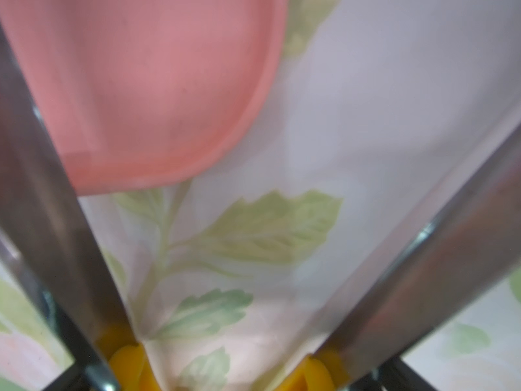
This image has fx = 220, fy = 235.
How much up-down offset separates the pink tray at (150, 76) from the TCP's approach line in the tool frame? (Unit: centimeters) Format: JSON Count down as positive.
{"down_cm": -9}

Does the pink tray lie on the left-hand or right-hand side of the gripper? Format: JSON
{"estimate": "left"}

